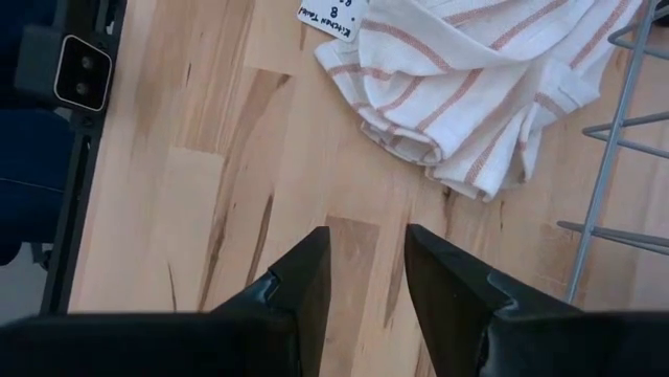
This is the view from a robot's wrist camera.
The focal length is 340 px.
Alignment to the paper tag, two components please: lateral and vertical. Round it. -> Left by 0.01 metres; up by 0.09 metres.
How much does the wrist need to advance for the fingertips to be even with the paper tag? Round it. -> 0.20 metres.
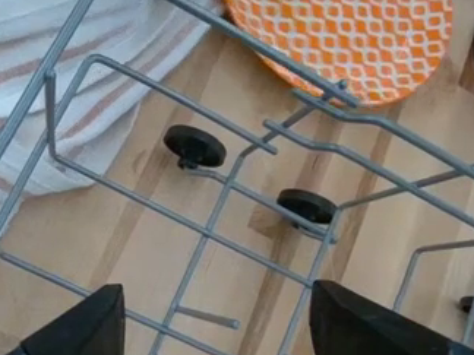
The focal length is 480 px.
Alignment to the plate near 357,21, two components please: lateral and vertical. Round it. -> Right by 0.15 metres; up by 0.08 metres.
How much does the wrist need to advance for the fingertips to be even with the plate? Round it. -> 0.35 metres.
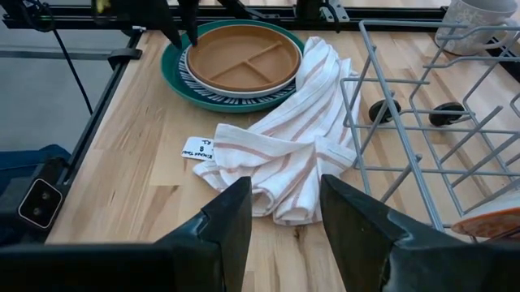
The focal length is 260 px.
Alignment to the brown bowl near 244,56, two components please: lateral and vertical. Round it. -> Left by 0.04 metres; up by 0.04 metres.
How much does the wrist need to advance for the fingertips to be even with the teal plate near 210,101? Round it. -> 0.29 metres.
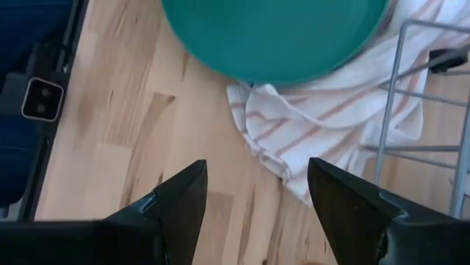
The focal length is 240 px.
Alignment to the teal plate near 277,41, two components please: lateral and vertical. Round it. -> Right by 0.04 metres; up by 0.06 metres.
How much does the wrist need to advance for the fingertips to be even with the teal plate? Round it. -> 0.20 metres.
